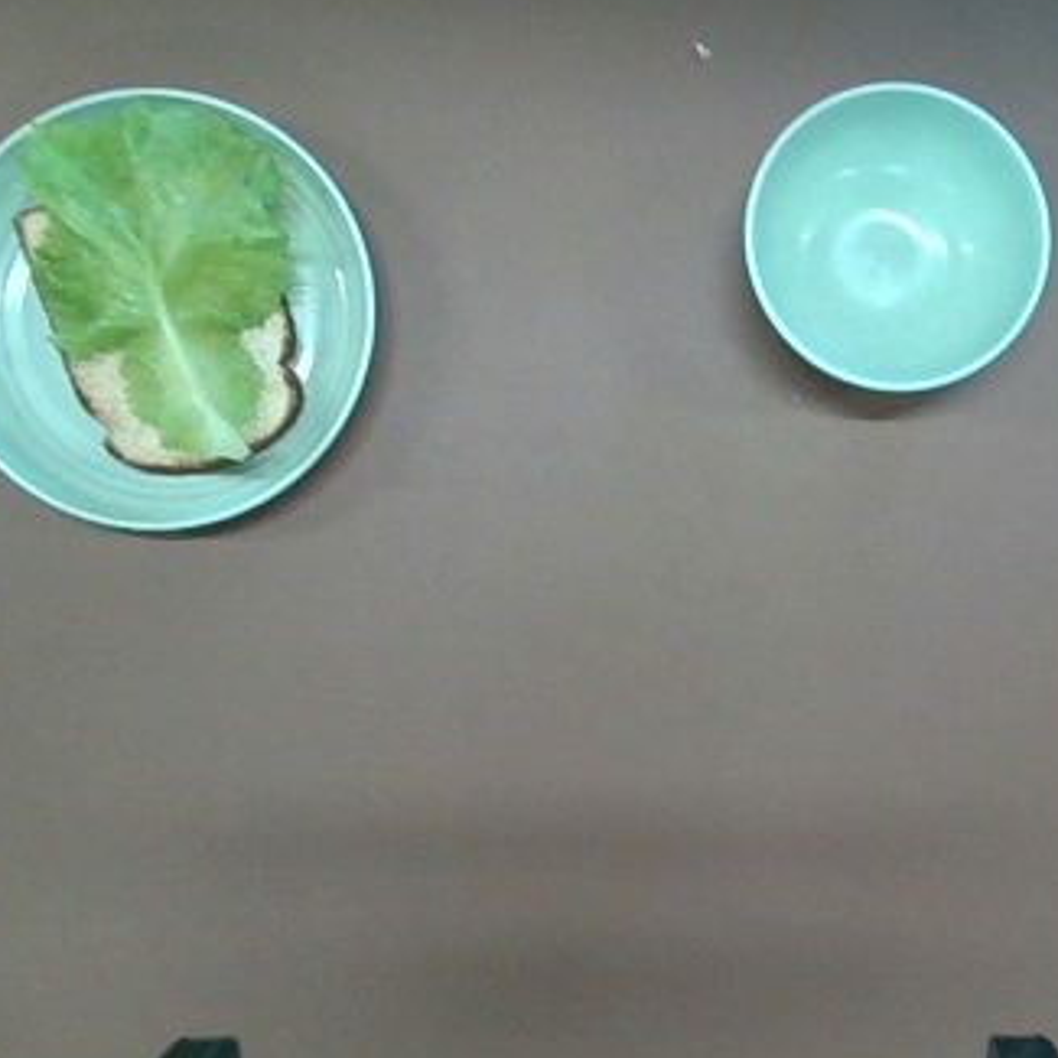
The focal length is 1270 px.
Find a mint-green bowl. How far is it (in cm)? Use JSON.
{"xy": [900, 206], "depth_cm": 58.5}
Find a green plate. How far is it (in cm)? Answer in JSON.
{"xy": [4, 375], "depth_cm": 57.7}
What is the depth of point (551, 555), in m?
0.601
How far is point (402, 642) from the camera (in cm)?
60.0
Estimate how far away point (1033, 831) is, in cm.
61.2
